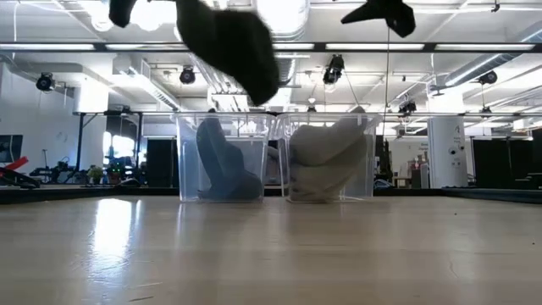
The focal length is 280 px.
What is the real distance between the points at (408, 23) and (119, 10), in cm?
44.7
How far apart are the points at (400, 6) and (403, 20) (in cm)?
2.9
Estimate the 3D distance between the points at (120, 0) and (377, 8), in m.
0.387
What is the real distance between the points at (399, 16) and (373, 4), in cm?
5.5
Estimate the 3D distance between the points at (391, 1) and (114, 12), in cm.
42.4
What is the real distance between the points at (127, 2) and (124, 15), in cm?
2.8
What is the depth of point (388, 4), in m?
0.411
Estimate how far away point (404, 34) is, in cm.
44.4
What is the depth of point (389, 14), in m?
0.420
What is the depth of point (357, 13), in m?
0.431
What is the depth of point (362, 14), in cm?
42.5
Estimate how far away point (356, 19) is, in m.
0.432
